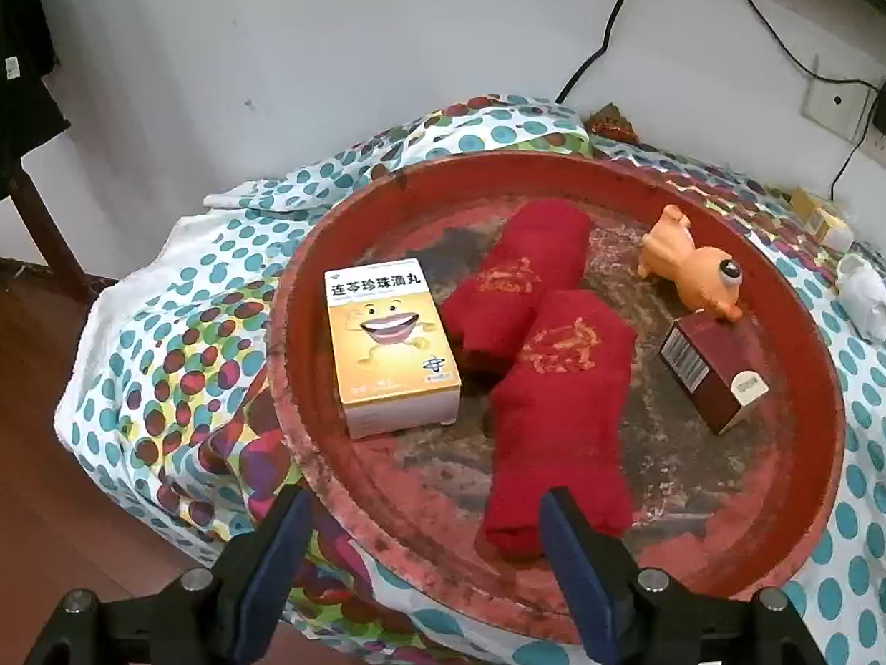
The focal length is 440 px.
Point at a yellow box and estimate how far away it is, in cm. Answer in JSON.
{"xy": [397, 374], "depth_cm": 18.3}
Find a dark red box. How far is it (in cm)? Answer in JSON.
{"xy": [703, 352], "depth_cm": 19.1}
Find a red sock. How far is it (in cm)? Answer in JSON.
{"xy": [557, 410], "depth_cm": 14.7}
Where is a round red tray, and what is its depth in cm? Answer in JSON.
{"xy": [736, 507], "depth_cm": 16.8}
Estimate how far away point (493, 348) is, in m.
0.186
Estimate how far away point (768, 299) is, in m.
0.231
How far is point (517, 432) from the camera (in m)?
0.153
